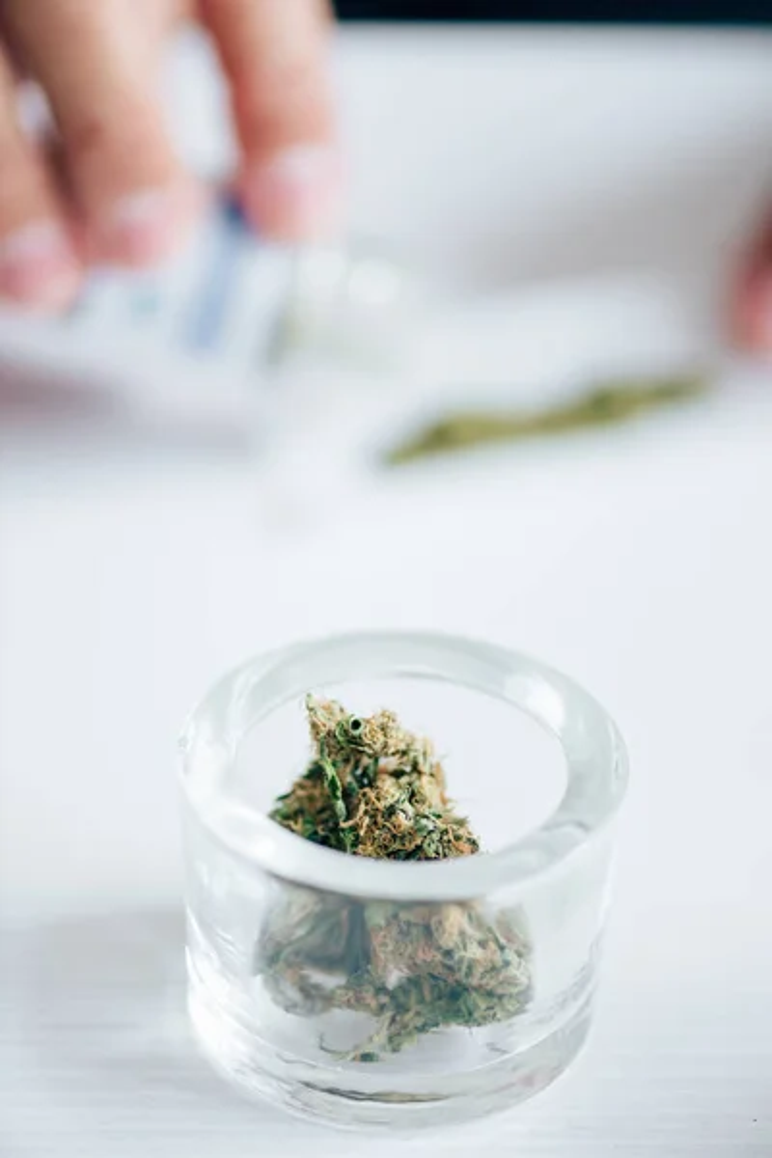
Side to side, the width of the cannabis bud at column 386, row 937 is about 0.028m.
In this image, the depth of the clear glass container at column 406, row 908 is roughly 0.273m.
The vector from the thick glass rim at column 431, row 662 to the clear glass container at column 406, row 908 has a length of 0.046m.
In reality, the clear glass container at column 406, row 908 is 0.054m wide.
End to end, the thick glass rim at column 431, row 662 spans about 0.057m.
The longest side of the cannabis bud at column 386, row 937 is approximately 0.043m.
